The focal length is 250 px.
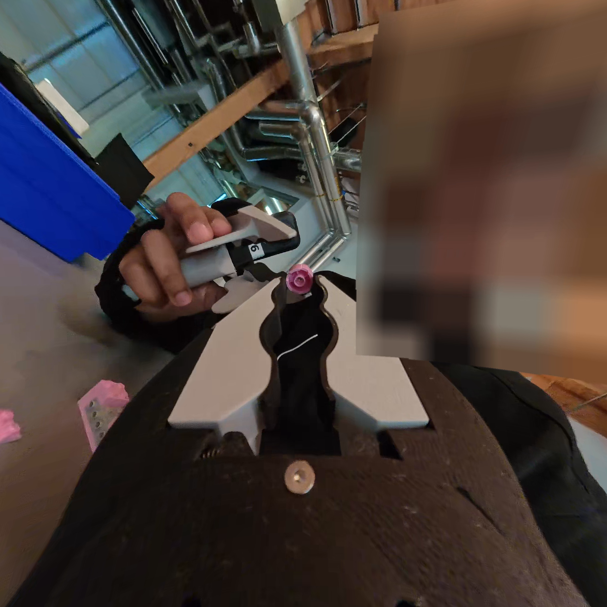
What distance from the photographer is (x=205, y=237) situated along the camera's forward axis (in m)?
0.175

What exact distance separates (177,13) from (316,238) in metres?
3.237

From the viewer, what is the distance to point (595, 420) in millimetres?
3138

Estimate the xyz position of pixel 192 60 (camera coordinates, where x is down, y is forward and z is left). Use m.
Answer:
(-3.453, 3.620, 1.584)

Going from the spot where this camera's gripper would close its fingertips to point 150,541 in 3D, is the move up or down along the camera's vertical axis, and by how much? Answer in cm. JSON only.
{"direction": "down", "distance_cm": 5.4}

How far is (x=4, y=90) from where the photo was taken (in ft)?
1.170

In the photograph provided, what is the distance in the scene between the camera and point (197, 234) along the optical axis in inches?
6.79

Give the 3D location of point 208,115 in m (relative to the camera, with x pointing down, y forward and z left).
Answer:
(-1.816, 2.465, 0.920)

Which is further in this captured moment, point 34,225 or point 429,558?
point 34,225

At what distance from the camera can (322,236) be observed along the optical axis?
141.67 inches

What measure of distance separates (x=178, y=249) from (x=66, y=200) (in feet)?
0.701

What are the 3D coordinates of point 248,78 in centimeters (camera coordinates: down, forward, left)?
(-303.0, 343.1, 74.7)

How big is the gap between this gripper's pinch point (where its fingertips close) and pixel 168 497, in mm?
119

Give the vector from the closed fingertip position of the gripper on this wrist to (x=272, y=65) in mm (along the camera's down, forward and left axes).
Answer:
(-2402, 2438, 314)

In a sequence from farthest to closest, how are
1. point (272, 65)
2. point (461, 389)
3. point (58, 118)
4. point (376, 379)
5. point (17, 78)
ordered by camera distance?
point (272, 65) > point (58, 118) > point (17, 78) > point (461, 389) > point (376, 379)

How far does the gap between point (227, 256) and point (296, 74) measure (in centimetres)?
296.6

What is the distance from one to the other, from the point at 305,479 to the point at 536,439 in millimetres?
317

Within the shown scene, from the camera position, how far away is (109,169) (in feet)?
5.825

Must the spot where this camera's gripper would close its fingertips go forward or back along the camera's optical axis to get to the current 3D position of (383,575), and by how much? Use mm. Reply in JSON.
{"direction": "back", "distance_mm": 114}

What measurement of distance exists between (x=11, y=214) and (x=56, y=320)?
174 mm

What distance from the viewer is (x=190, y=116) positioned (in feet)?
15.566

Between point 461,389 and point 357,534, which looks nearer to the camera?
point 357,534

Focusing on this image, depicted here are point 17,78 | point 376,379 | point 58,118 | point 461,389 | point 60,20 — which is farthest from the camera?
point 60,20

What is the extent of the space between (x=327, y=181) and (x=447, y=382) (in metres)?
3.127

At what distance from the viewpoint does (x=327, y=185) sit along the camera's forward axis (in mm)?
2904

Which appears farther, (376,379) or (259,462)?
(376,379)

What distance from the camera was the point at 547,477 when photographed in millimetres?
233
